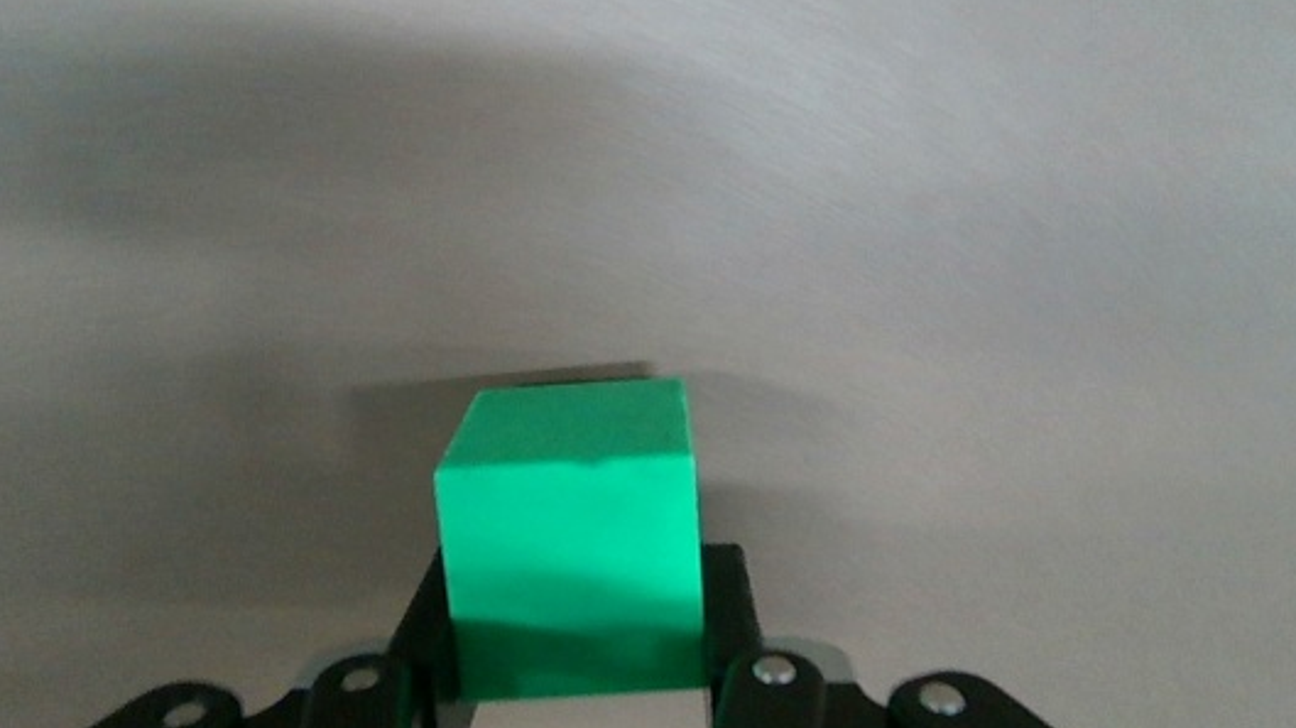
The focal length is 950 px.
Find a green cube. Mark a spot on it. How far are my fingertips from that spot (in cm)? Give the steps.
Where the fingertips would meet: pixel (590, 594), depth: about 16.4 cm
Green cube: pixel (574, 560), depth: about 12.5 cm
Ahead = object depth - fingertip depth = 12.5 - 16.4 = -3.9 cm
Right of the fingertips: about 0.0 cm
Down from the fingertips: about -1.9 cm
Distance = sqrt(ahead^2 + right^2 + down^2) = sqrt((-3.9)^2 + 0.0^2 + (-1.9)^2) = 4.3 cm
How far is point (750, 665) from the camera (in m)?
0.117
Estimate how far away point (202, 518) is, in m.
0.156
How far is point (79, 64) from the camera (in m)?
0.142
